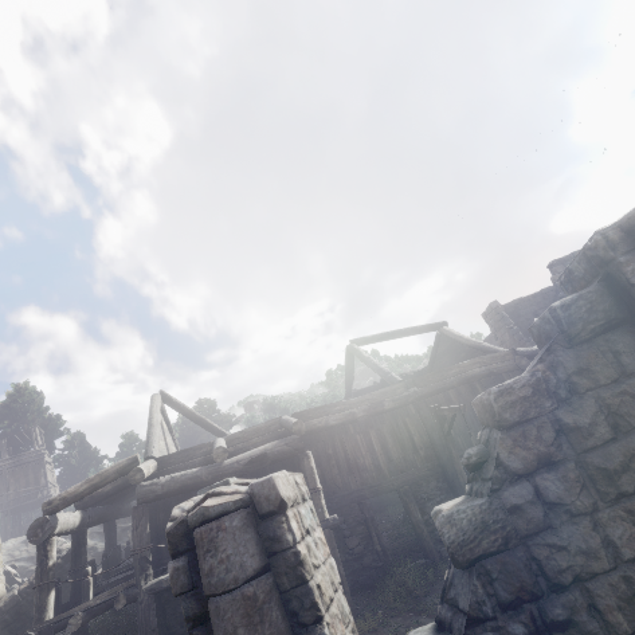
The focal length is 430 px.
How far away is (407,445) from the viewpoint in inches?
581

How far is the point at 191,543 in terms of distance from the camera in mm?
4290

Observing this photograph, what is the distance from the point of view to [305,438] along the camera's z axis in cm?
1432

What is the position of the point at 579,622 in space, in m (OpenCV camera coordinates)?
(2.28, 2.67, 3.73)

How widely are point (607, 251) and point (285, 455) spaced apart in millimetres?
9466

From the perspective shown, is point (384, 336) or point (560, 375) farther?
point (384, 336)

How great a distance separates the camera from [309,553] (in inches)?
172

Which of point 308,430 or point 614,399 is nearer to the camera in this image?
point 614,399

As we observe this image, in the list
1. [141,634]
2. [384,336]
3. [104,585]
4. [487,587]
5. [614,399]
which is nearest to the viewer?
[487,587]

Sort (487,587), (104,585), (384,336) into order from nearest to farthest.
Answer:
(487,587), (104,585), (384,336)

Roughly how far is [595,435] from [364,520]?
10.9 metres

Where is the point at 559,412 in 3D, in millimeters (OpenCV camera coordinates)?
(2394, 960, 4279)

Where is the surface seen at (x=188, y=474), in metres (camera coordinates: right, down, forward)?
(-3.45, 4.23, 11.34)

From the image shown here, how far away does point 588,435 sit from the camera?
4173 millimetres

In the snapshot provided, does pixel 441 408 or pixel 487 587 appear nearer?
pixel 487 587

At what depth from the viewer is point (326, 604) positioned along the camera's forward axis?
4202 millimetres

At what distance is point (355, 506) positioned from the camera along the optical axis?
44.9 ft

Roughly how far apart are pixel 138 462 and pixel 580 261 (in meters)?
11.2

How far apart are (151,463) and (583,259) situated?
12.2m

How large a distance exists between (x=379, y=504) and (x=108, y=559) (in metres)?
13.2

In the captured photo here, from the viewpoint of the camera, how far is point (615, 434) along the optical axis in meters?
4.13

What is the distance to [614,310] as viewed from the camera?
4.43 meters

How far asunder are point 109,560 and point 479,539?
1666 cm
